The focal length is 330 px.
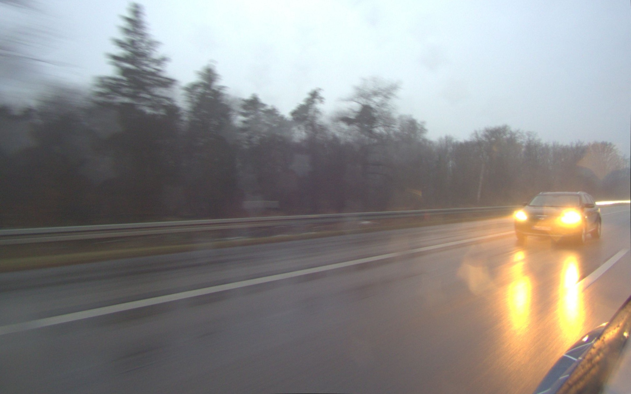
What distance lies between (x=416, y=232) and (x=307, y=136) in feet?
90.9

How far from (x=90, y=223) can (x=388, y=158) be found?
36104 millimetres

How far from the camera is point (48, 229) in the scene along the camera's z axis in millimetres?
7276

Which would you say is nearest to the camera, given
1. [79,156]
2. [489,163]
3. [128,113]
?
[128,113]

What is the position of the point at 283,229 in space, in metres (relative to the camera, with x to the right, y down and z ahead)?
(-2.16, 2.69, 25.07)

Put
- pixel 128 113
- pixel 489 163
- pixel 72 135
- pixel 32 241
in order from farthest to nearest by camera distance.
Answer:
1. pixel 489 163
2. pixel 72 135
3. pixel 128 113
4. pixel 32 241

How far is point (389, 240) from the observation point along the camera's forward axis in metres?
10.8

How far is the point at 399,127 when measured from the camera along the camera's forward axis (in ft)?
135

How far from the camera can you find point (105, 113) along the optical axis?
1692cm

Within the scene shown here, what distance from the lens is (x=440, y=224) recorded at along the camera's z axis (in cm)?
1696

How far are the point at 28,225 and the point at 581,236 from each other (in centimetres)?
1498

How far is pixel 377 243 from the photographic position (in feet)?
32.8

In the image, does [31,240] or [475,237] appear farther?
[475,237]

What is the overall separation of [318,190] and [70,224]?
34211 millimetres

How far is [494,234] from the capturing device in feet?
41.2

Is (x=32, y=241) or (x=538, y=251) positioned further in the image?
(x=538, y=251)

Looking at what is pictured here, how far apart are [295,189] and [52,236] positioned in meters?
33.4

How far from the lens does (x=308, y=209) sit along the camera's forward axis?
43.3m

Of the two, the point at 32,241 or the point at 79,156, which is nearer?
the point at 32,241

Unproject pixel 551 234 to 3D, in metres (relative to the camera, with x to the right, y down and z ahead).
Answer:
(7.71, 1.26, 10.45)

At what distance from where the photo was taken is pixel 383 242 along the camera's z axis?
1041cm

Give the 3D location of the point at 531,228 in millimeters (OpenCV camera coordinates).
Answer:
(7260, 1115, 10769)

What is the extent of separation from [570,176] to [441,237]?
4252mm
